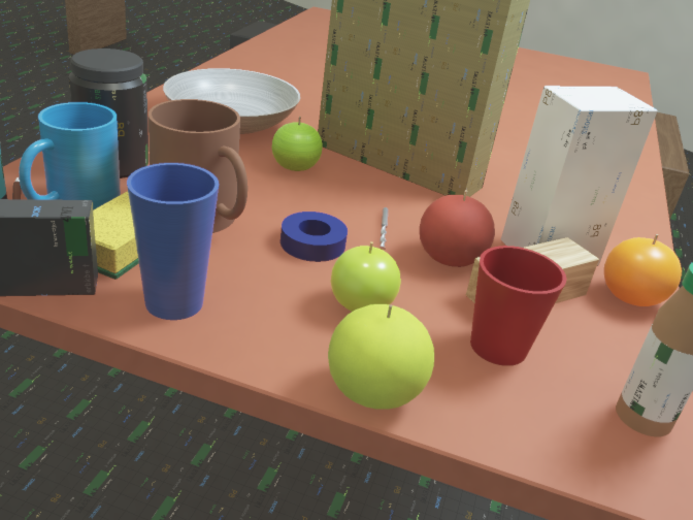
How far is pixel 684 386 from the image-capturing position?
1.661ft

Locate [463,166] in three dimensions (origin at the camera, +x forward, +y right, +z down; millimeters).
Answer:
(806, 133, -106)

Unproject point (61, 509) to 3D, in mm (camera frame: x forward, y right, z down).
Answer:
(1335, -548, 479)

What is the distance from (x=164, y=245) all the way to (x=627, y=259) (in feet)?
1.365

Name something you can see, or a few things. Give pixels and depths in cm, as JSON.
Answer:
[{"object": "bowl", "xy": [238, 94], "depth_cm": 99.4}, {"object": "cup", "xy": [512, 307], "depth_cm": 54.2}]

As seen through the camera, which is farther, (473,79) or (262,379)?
(473,79)

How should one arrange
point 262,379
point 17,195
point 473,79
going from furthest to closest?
point 473,79 → point 17,195 → point 262,379

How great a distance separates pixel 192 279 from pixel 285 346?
0.092 m

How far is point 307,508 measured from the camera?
1.413 m

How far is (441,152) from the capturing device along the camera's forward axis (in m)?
0.815

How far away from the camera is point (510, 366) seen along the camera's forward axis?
22.87 inches

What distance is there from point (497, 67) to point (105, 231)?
0.432 m

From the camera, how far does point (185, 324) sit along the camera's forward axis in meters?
0.573

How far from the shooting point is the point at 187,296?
566mm

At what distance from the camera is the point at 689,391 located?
512 millimetres

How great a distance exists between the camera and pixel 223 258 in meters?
0.663

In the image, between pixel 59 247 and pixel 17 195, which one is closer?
pixel 59 247

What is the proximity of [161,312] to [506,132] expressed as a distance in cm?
64.8
